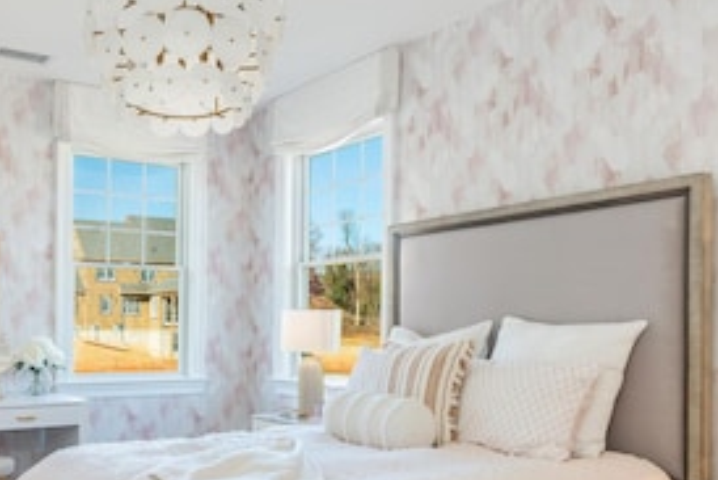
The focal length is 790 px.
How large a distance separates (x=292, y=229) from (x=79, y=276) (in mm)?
1434

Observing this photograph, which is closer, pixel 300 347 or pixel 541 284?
pixel 541 284

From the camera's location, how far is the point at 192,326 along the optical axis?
5.21 m

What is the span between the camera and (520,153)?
3969 millimetres

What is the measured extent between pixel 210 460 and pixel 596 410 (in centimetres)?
151

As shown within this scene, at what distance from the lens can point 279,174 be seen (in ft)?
17.6

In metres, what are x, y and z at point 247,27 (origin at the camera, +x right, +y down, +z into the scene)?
(-0.36, -0.64, 2.50)

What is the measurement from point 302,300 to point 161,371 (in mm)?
1048

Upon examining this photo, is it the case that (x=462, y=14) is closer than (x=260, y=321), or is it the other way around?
(x=462, y=14)

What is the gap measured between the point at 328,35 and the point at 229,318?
1985mm

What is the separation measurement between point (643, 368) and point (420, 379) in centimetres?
82

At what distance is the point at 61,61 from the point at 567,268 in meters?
2.86

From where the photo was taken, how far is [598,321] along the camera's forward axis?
3.50 metres

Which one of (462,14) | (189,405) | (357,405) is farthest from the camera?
(189,405)

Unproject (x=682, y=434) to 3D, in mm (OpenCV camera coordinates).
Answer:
(1153, 736, 3202)

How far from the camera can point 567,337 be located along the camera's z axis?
3.44 m

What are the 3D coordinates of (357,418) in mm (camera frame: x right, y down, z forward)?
(-16, 729, 3237)

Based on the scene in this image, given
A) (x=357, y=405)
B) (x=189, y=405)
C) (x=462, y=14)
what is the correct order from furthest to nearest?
(x=189, y=405) → (x=462, y=14) → (x=357, y=405)

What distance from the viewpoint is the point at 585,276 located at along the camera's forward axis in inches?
140

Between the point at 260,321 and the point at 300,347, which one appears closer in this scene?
the point at 300,347

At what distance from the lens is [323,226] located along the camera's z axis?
5171 millimetres

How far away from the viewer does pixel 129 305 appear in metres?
4.97

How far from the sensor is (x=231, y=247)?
5.36 metres
